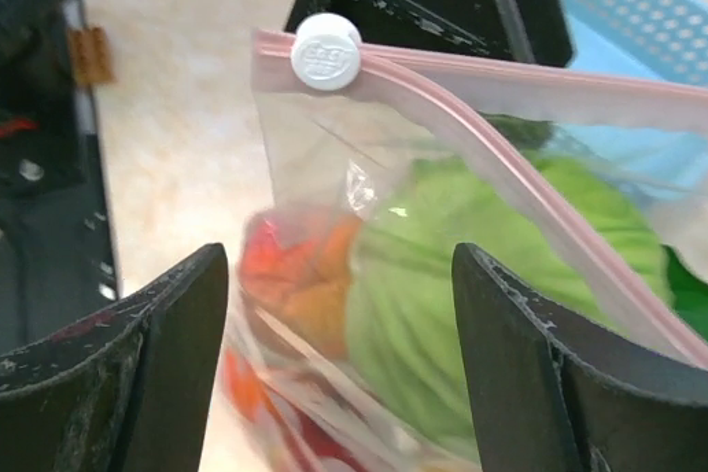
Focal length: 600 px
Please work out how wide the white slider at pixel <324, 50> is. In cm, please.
1.6 cm
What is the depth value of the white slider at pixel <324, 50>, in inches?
5.7 in
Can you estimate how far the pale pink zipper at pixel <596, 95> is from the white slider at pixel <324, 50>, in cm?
8.1 cm
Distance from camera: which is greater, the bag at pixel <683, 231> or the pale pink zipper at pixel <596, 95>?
The bag
